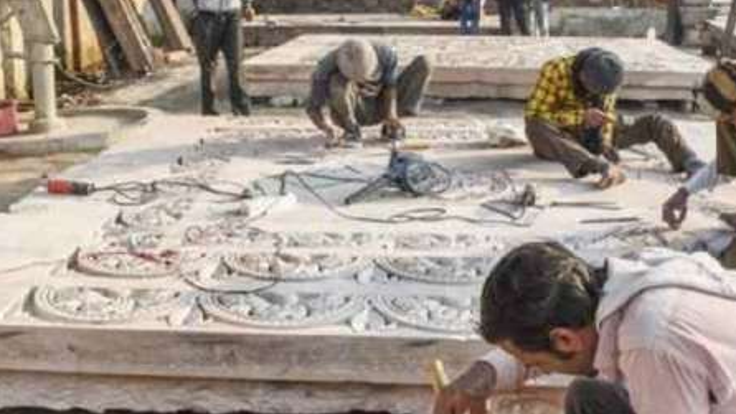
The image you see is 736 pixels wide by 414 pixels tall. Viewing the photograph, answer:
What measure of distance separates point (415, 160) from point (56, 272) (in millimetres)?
1871

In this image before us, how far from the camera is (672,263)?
1.70 m

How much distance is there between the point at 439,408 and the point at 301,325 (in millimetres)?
952

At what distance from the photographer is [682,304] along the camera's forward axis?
1587 millimetres

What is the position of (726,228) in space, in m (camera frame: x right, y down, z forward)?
(1.45, 0.09, 3.84)

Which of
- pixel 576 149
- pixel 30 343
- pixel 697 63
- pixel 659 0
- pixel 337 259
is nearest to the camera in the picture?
pixel 30 343

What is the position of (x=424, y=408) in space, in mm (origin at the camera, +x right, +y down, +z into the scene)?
(183, 654, 3037)

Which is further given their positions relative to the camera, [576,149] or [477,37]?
[477,37]

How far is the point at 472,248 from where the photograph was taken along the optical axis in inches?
145

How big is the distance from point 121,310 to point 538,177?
2468 millimetres

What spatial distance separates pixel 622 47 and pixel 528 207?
525 cm

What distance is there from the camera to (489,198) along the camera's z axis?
440 centimetres

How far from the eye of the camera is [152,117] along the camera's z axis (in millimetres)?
6727

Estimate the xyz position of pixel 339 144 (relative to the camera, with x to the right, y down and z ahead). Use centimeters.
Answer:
(-17, -37, 542)

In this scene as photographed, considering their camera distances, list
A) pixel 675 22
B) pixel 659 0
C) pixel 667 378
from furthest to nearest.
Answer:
pixel 659 0, pixel 675 22, pixel 667 378

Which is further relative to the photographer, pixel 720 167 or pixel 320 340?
pixel 720 167

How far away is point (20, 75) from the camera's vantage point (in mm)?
8499

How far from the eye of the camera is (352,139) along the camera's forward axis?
5.50m

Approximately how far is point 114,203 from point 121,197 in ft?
0.34

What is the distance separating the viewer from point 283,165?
16.4ft

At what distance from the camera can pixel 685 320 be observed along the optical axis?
1571 millimetres

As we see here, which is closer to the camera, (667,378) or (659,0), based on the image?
(667,378)

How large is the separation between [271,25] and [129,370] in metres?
9.25
